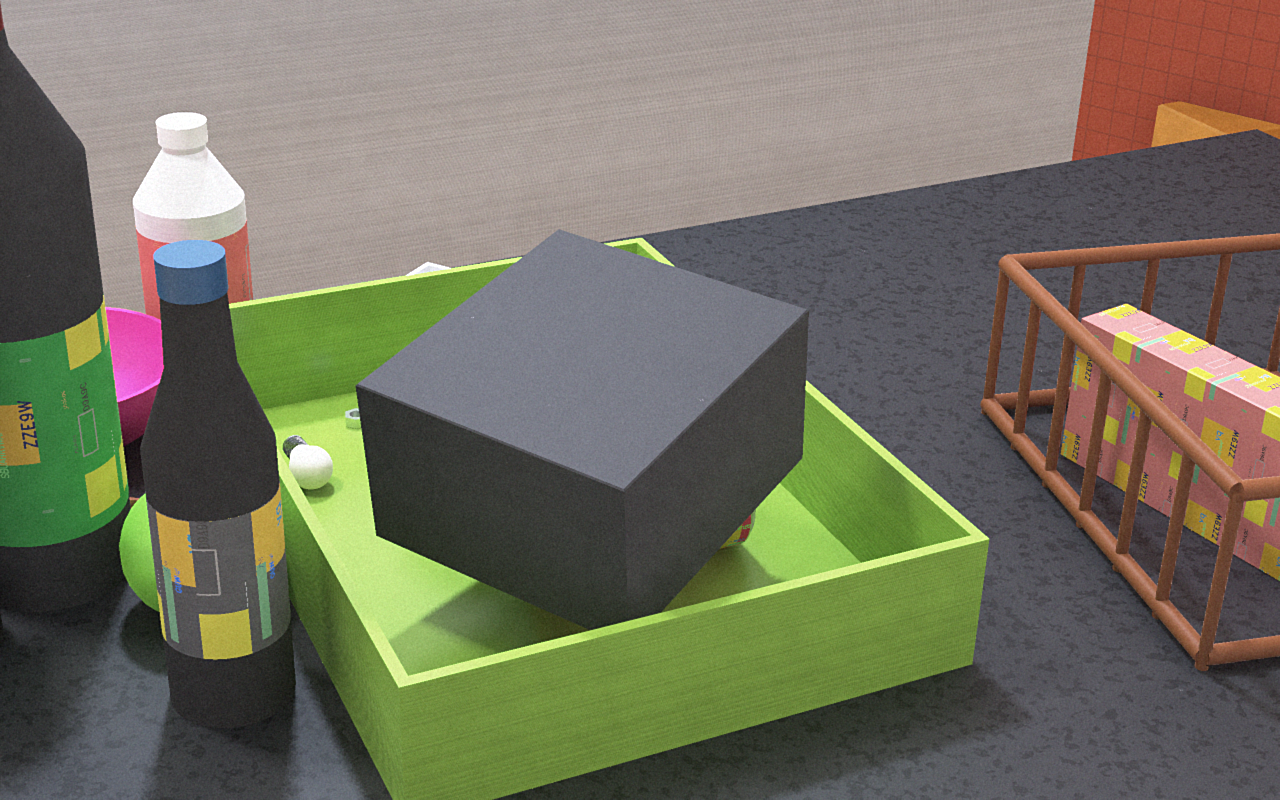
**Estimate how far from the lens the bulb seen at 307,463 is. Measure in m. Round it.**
1.03 metres

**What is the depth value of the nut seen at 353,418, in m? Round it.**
1.10 metres

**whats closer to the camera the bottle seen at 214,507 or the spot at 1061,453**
the bottle seen at 214,507

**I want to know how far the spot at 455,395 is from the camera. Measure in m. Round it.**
0.85 metres

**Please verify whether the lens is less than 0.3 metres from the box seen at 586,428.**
no

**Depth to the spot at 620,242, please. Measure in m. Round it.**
1.19 metres

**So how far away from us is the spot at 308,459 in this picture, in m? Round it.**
1.03 metres

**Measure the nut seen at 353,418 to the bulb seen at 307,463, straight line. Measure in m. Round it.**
0.08 metres

